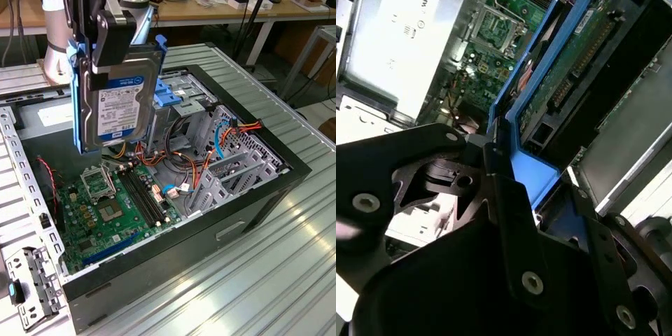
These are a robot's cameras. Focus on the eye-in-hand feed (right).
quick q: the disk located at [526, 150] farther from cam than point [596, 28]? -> Yes
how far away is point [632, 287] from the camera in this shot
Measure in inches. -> Around 4.1 inches.
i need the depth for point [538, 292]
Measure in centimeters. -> I'd estimate 6.4 centimeters.
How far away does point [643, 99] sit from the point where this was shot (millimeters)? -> About 378 millimeters.
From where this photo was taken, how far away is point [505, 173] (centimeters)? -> Point [505, 173] sits about 10.5 centimeters away.
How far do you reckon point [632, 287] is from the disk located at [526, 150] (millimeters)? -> My estimate is 74 millimeters.
